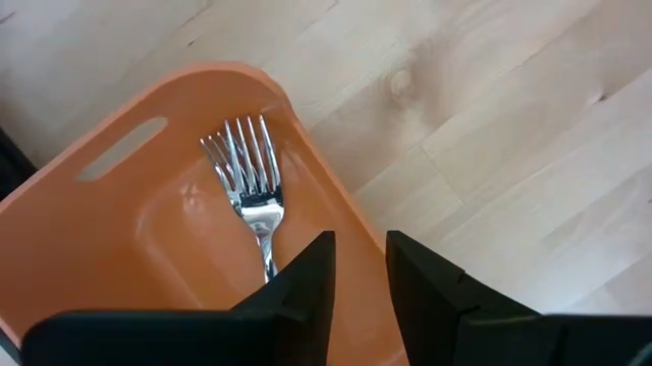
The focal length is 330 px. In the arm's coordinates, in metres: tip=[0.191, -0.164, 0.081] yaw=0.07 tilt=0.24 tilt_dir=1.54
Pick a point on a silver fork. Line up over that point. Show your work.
Silver fork: pixel (250, 177)
Spot straight below the gripper: (342, 201)
Error right in the picture ≈ -0.054 m
Error up in the picture ≈ 0.016 m
Picture right, in the arm's axes = (cos(yaw), sin(yaw)) = (cos(0.07), sin(0.07)) = (0.998, 0.070)
Picture up, in the arm's axes = (-sin(yaw), cos(yaw)) = (-0.070, 0.998)
Move = error right × picture right + error up × picture up = -0.054 × (0.998, 0.070) + 0.016 × (-0.070, 0.998) = (-0.055, 0.012) m
Goal = tip + move = (0.191, -0.164) + (-0.055, 0.012) = (0.136, -0.152) m
Length of the move = √((-0.055)² + 0.012²) = 0.056 m
Lined up already (within 0.02 m)? 0.056 ≥ 0.02, so no
